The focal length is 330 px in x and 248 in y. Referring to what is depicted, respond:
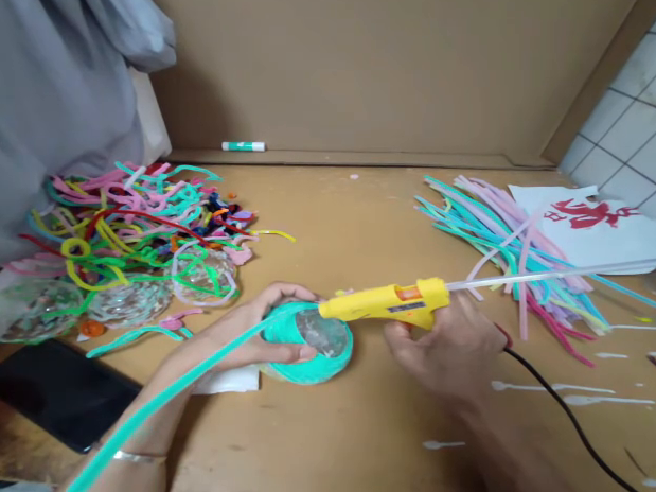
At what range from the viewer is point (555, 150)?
777 millimetres

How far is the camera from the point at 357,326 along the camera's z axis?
1.256ft

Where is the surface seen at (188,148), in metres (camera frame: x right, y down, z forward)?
(-0.323, -0.292, 0.750)

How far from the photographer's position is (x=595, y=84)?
69.1cm

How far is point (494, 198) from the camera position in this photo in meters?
0.604

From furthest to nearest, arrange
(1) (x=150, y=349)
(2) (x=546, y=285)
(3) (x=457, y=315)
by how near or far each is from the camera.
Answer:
1. (2) (x=546, y=285)
2. (1) (x=150, y=349)
3. (3) (x=457, y=315)

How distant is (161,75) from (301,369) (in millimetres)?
823

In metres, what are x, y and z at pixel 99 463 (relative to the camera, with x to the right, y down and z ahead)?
(-0.083, 0.106, 0.105)

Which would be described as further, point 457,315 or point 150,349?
point 150,349

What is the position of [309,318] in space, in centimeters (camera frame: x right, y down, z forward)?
(-1.9, 8.9, 29.9)

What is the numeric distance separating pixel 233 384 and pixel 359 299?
0.187m

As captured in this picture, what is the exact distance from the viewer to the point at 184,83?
71.2 centimetres

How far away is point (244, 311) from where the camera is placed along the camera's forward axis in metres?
0.291

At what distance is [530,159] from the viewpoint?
78.4 centimetres

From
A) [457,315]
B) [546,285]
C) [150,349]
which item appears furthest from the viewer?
[546,285]

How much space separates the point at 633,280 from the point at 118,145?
2.580 feet

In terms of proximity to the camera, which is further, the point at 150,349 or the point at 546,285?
the point at 546,285

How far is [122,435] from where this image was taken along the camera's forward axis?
0.381 feet

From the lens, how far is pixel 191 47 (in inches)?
27.69

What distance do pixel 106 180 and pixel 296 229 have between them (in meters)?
0.291

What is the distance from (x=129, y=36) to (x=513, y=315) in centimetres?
69.0

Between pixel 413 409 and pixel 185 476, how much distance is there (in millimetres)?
223
